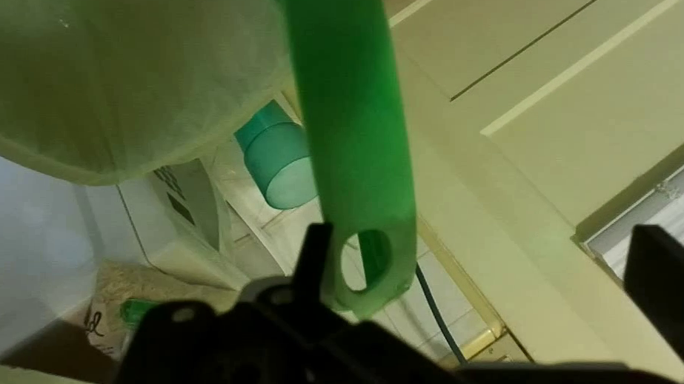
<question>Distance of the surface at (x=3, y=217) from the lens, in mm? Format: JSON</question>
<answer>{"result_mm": 447}</answer>
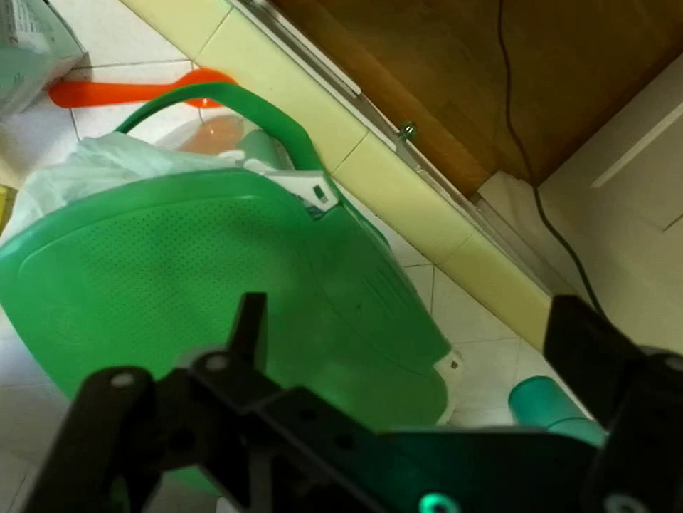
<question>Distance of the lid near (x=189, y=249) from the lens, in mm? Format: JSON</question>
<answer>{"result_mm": 225}</answer>
